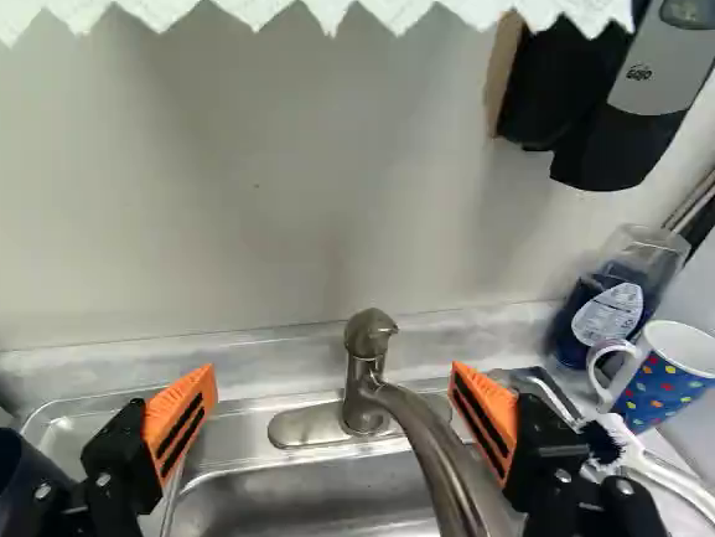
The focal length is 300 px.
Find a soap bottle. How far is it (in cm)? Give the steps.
Location: (617, 294)
Edges: (568, 366), (659, 230)
Size in the image = √((659 − 568)² + (366 − 230)²) = 164 px
Physical size ≈ 21.2 cm
Distance from the camera = focal length × physical size / size in the image = 300 × 21.2 / 164 = 38.8 cm
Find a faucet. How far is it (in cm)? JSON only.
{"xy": [372, 399], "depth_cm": 29.8}
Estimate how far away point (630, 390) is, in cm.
36.4
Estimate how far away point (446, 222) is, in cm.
36.0
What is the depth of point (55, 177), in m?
0.282
